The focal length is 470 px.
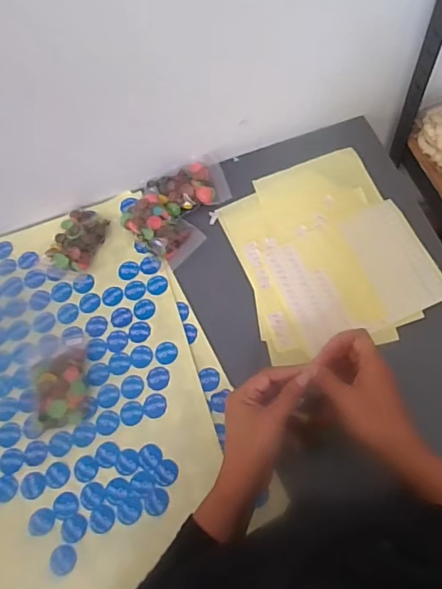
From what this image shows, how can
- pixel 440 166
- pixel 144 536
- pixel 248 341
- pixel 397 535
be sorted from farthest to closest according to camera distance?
1. pixel 440 166
2. pixel 248 341
3. pixel 144 536
4. pixel 397 535

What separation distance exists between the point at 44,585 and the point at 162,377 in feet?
0.774

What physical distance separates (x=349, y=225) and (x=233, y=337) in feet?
0.715

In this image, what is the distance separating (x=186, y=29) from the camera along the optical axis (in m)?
0.569

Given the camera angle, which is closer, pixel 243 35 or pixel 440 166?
pixel 243 35

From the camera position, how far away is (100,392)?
59.2 cm

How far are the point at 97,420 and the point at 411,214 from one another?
48.5 cm

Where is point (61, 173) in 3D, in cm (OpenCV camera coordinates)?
(-21.8, -17.1, 67.2)

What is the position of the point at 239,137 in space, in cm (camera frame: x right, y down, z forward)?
(2.9, -23.4, 67.9)

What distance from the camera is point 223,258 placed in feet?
2.090

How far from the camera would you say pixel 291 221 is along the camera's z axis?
2.094 feet

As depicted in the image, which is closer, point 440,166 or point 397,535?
point 397,535

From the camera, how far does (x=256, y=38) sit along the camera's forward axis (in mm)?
585

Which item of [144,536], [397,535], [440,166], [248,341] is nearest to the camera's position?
[397,535]

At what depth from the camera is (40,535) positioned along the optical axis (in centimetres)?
54.6

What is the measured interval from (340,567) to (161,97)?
0.579 m

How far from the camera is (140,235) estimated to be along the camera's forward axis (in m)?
0.649

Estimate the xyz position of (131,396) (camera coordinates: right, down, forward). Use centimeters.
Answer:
(-10.4, 12.0, 58.8)

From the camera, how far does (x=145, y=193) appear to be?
26.47 inches

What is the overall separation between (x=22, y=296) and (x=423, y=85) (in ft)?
2.036

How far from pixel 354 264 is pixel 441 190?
0.201 metres

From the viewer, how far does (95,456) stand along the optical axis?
22.44 inches
